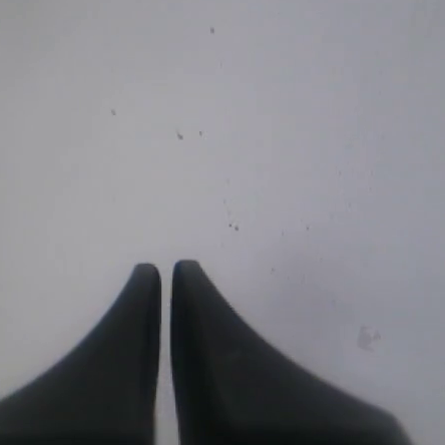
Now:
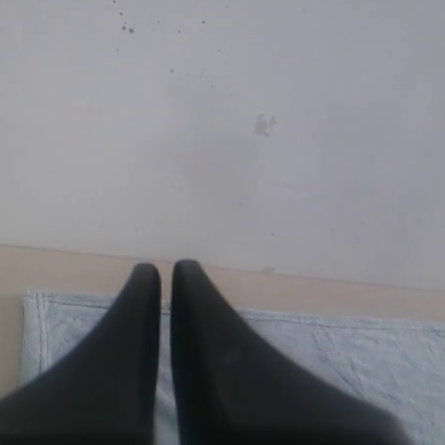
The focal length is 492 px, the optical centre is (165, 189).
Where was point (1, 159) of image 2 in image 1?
hidden
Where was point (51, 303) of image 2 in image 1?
out of view
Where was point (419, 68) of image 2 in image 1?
out of view
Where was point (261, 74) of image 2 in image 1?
[365, 283]
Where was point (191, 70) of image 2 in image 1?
[293, 271]
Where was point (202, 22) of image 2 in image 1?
[307, 228]
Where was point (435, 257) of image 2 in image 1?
out of view
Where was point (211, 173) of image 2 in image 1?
hidden
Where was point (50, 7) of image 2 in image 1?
[168, 204]
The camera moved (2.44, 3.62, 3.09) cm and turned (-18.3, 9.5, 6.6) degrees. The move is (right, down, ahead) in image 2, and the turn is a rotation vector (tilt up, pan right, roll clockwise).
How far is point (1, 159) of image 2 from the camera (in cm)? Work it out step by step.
Same point in image 1: hidden, so can't triangulate
Estimated depth ≈ 65.0 cm
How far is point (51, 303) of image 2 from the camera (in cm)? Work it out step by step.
Same point in image 1: out of view, so can't triangulate
Estimated depth ≈ 59.3 cm
